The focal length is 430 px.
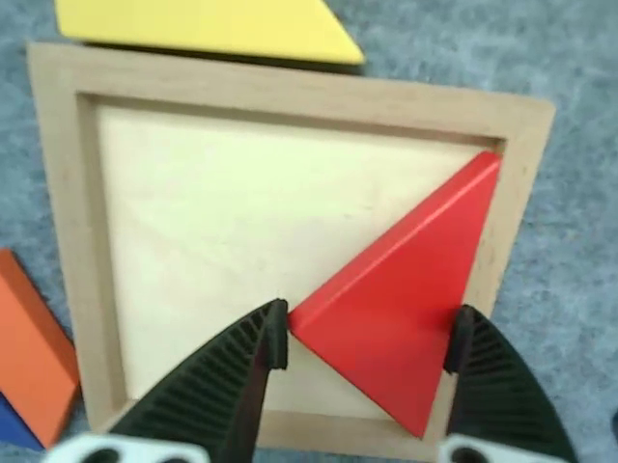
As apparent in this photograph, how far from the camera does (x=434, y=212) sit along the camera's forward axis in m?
0.11

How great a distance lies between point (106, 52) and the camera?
0.10 meters

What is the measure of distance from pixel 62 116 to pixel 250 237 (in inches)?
2.10

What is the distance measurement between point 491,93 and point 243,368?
0.271 feet

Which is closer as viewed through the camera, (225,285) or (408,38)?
(408,38)

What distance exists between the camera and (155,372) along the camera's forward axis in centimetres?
14.2

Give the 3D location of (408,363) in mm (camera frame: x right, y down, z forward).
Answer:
(25, 38, 125)

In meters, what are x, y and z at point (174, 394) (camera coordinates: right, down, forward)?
(-0.029, 0.032, 0.087)

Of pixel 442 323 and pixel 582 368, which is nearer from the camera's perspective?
pixel 442 323

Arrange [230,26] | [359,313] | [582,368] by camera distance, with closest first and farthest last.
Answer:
1. [230,26]
2. [359,313]
3. [582,368]

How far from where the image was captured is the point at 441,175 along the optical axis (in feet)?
0.37

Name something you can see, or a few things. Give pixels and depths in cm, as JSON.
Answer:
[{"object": "tray", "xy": [289, 91], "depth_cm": 10.0}, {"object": "red triangle", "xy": [396, 317], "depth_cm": 11.8}, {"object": "yellow triangle", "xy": [192, 23], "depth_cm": 9.5}]

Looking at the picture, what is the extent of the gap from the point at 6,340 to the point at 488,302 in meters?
0.14

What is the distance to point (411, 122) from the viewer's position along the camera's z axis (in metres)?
0.10

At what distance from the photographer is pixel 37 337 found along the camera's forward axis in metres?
0.13

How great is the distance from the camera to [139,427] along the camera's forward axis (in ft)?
0.26

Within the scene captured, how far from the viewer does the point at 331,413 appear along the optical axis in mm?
147

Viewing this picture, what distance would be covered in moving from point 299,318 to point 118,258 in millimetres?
54
